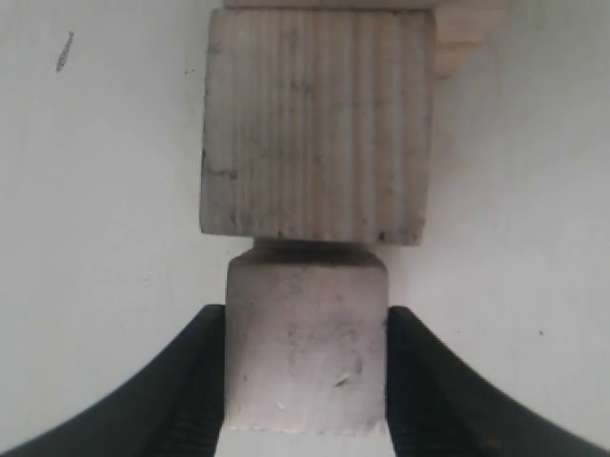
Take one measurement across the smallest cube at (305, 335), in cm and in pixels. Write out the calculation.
True size ≈ 3.4 cm
Edge pixels: (226, 334), (385, 338)
Apparent size = √((385 - 226)² + (338 - 334)²) = 159 px
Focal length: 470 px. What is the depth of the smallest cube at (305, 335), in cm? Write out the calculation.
Depth = focal length · true size / apparent size = 470 · 3.4 / 159 = 10.1 cm
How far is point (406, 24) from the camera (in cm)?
9.7
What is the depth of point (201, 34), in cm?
15.3
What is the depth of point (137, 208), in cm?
15.5
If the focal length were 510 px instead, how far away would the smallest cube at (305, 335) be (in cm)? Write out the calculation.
Depth = focal length · true size / apparent size = 510 · 3.4 / 159 = 10.9 cm
